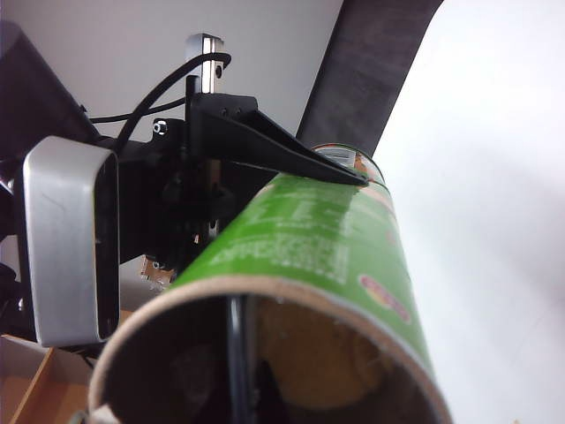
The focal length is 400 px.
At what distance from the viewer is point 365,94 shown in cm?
233.0

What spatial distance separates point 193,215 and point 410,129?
35.9cm

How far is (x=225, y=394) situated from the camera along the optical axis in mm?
84

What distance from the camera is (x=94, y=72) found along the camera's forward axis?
2.685 metres

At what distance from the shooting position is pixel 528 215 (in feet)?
0.960

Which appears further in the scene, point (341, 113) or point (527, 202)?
point (341, 113)

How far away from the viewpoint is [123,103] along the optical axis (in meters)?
2.805

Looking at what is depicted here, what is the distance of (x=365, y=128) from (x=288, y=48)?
104.4cm

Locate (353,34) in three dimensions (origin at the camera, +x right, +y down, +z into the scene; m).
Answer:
(0.456, -1.222, 2.789)

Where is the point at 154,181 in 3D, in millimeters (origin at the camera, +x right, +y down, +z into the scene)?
(-63, -14, 191)

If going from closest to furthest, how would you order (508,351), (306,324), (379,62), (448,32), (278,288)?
(278,288) < (306,324) < (508,351) < (448,32) < (379,62)

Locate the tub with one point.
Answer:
(327,239)

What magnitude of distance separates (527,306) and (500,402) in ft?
0.224

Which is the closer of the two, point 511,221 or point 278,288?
point 278,288

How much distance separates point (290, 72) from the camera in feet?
9.619

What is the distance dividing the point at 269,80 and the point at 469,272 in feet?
9.167

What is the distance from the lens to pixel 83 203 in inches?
5.30

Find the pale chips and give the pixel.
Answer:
(322, 354)

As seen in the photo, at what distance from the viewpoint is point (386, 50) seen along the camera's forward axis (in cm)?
220.2
